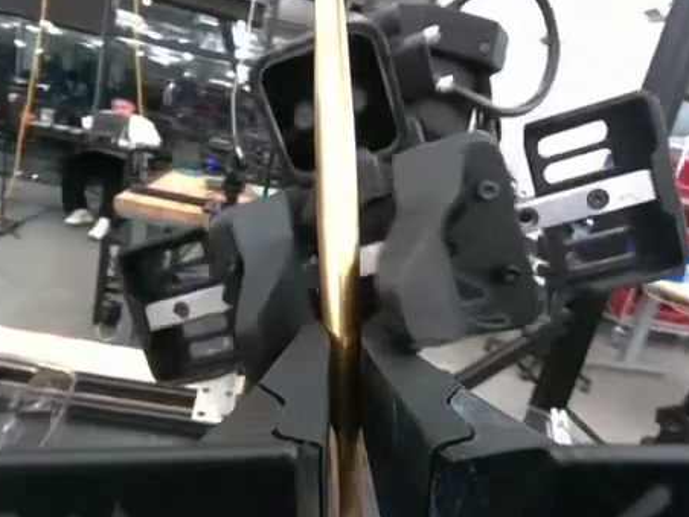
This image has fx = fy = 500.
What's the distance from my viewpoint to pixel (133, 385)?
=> Roughly 614 millimeters.
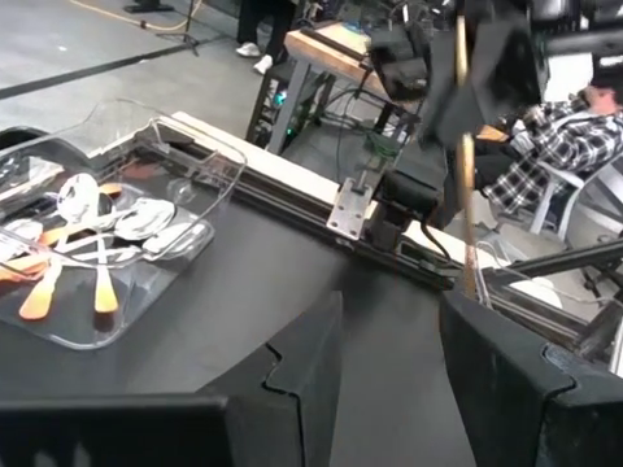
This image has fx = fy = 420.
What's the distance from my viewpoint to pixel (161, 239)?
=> Roughly 467 millimeters.
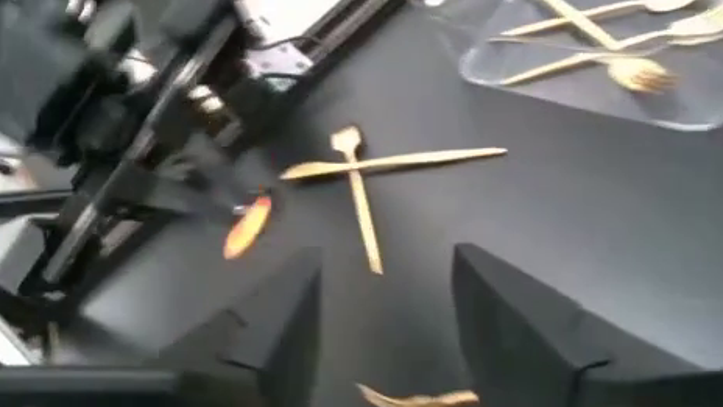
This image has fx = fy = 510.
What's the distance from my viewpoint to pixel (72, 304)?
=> Roughly 599 millimeters.
